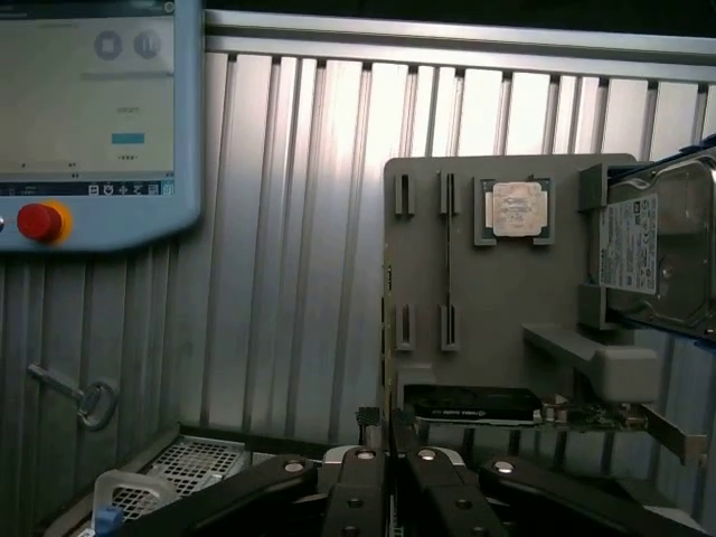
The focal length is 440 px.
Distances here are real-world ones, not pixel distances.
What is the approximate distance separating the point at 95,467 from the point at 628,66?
586 millimetres

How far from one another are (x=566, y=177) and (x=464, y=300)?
0.132 metres

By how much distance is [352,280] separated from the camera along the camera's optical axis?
38.2 cm

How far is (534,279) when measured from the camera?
36.6cm

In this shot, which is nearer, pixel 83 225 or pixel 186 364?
pixel 83 225

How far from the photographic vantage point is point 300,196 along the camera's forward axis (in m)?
0.384

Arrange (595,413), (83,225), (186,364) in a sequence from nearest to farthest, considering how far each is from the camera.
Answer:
1. (595,413)
2. (83,225)
3. (186,364)

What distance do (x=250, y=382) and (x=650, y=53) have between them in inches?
17.27

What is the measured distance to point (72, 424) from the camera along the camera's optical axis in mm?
404

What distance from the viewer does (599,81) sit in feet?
1.196

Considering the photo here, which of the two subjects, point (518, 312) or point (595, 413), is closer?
point (595, 413)

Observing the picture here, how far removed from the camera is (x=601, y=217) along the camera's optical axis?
1.110 feet

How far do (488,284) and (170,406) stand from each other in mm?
302

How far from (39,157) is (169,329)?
0.590ft

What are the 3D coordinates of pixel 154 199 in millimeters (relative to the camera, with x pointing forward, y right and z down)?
(356, -164, -60)

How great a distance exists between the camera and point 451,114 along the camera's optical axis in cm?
37.3

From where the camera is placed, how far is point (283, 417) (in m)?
0.389

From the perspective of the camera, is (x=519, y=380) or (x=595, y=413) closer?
(x=595, y=413)

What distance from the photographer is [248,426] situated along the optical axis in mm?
392

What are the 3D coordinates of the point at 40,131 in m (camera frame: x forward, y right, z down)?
(0.366, -0.265, -0.120)

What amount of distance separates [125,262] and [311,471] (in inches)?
14.33

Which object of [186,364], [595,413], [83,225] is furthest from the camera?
[186,364]

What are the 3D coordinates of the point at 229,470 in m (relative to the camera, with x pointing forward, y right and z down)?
(0.344, -0.100, 0.154)
